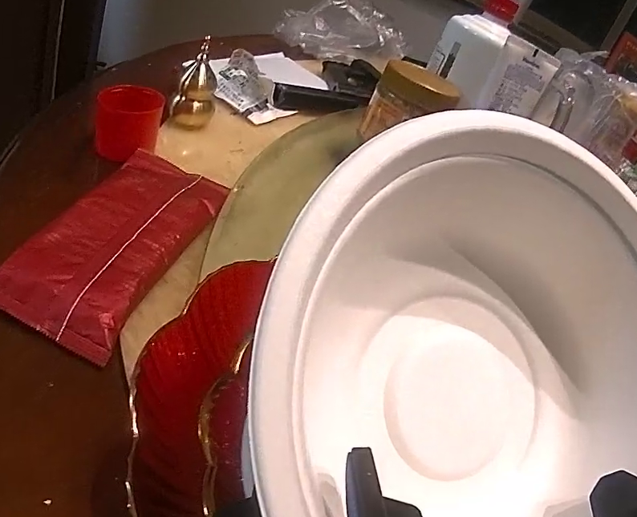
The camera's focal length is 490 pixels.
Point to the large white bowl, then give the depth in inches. x=482, y=353, 6.3 in
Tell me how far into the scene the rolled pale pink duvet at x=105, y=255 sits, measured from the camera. There isn't a rolled pale pink duvet in this view.
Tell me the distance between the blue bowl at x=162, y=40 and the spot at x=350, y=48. I don't see the blue bowl anywhere in the frame.
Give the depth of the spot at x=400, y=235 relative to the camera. About 5.6 in from the camera.
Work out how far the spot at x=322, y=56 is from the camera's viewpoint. Around 26.1 in.
